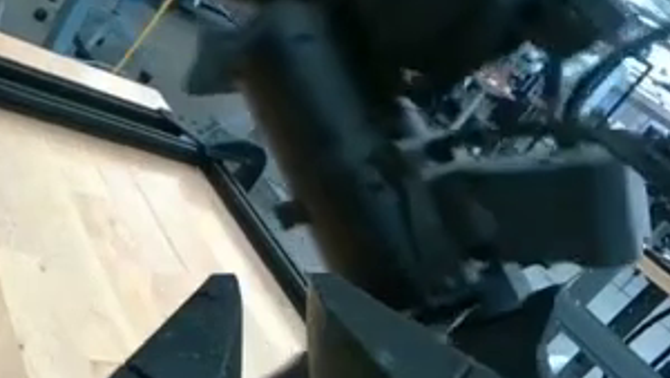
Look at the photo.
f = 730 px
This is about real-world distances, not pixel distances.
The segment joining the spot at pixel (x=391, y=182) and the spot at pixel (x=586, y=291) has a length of 2.72 metres.
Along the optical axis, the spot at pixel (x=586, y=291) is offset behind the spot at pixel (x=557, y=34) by 2.56 metres.
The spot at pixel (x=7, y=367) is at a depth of 0.39 metres.
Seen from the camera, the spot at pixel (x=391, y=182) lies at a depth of 0.25 metres.
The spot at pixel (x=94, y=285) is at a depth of 0.51 metres.
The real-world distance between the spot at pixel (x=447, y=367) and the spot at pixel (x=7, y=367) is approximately 0.38 metres.
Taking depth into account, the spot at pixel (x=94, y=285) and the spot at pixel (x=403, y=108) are 0.33 metres apart.
